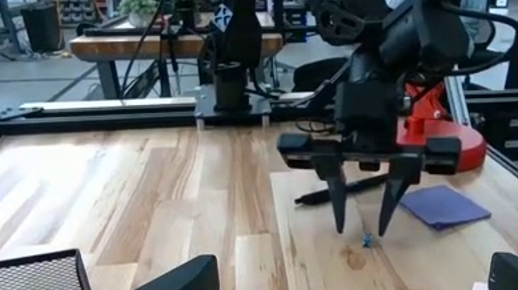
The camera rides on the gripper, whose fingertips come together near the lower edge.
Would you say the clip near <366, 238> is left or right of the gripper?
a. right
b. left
a
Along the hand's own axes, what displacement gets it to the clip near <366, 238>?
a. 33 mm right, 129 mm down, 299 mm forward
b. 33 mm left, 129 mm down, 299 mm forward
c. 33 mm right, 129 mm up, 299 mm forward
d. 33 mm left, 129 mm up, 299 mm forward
a
